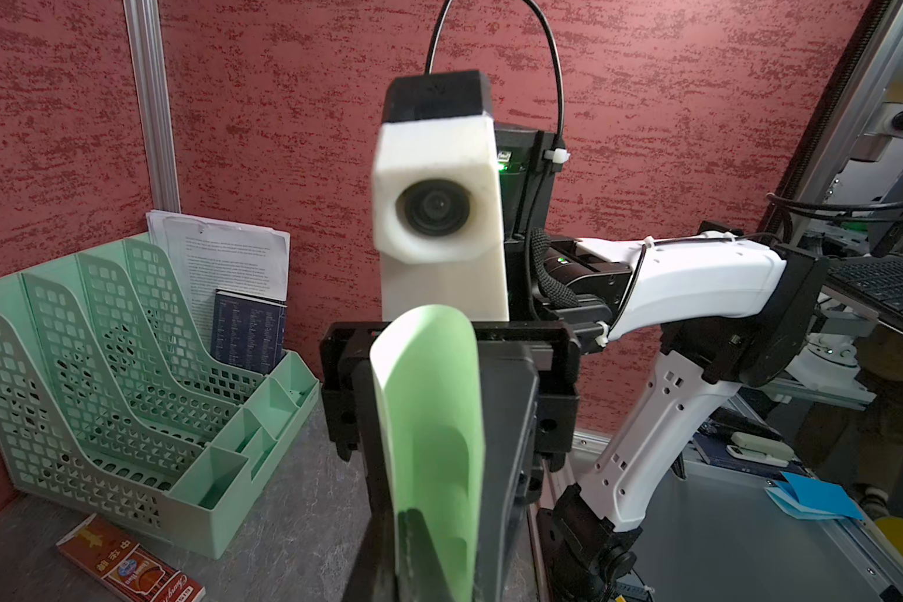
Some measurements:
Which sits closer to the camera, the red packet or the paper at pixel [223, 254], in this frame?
red packet
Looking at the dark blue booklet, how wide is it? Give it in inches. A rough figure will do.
5
